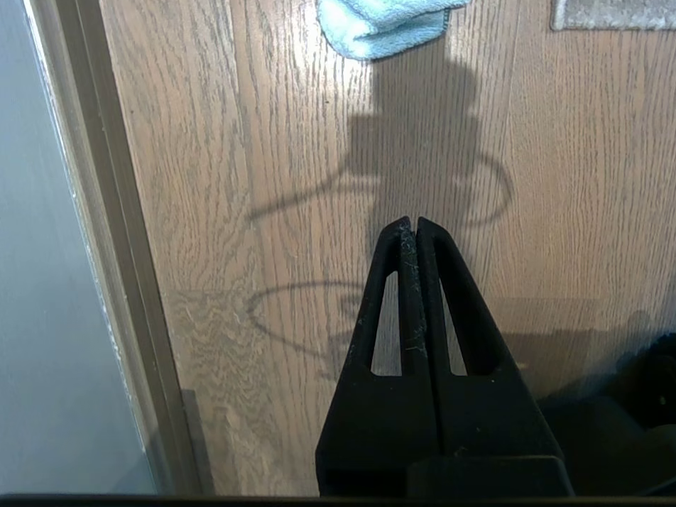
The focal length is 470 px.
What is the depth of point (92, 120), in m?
0.398
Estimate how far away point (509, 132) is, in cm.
44.7
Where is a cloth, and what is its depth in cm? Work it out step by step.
Location: (385, 20)
Edges: (321, 28), (446, 28)
Apparent span = 446 − 321 = 125 px
Actual span ≈ 10.7 cm
Depth = focal length × actual span ÷ apparent span = 470 × 10.7 ÷ 125 = 40.2 cm
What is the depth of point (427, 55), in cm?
42.0
